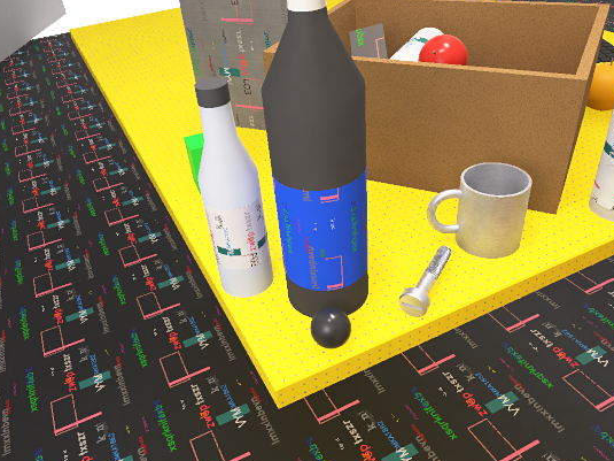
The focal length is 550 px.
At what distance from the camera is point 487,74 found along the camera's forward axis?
629 mm

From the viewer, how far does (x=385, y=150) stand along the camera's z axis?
0.75 metres

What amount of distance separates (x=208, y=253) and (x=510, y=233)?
0.35 meters

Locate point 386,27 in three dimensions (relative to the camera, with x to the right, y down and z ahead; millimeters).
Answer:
(134, -346, 951)

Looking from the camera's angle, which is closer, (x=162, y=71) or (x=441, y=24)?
(x=441, y=24)

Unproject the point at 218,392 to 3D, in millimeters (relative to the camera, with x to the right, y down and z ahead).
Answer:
(-230, 419, 1413)

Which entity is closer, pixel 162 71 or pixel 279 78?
pixel 279 78

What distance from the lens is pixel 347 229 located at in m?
0.51

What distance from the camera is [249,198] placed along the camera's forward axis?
54.0cm

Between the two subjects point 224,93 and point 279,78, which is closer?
point 279,78

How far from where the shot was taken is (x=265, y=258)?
592 mm

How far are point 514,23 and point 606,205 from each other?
13.73 inches

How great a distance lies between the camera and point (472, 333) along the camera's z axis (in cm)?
151.2

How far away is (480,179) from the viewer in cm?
64.6

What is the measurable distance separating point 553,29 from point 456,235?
0.41 m

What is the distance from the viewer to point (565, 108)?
61.1 cm

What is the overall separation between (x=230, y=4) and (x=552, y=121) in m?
0.50
